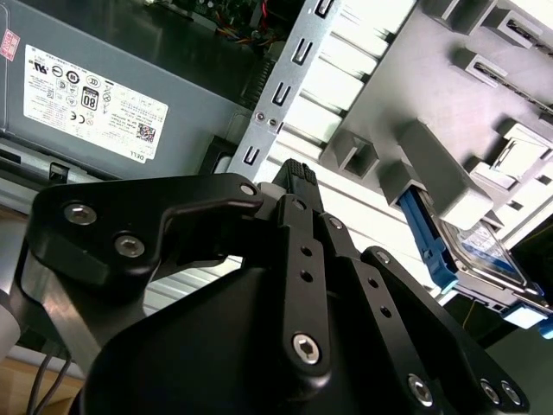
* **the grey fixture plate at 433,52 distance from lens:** 30.9 centimeters
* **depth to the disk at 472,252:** 28.5 centimeters
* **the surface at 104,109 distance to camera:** 19.4 centimeters
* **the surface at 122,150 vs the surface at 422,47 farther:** the surface at 422,47
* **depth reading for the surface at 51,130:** 20.3 centimeters
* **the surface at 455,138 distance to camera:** 35.2 centimeters
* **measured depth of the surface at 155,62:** 18.3 centimeters
